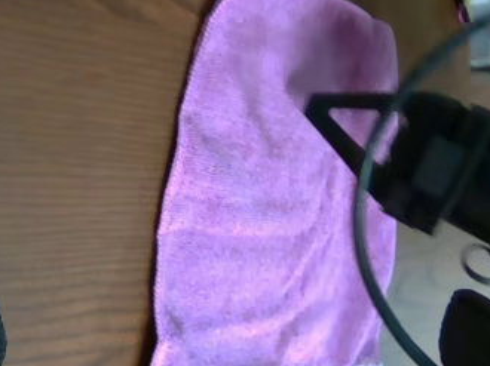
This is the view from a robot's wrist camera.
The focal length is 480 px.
How much space is there between your fingertips and the cloth at (266,317)? Report lengths in inches.
=> 10.9 inches
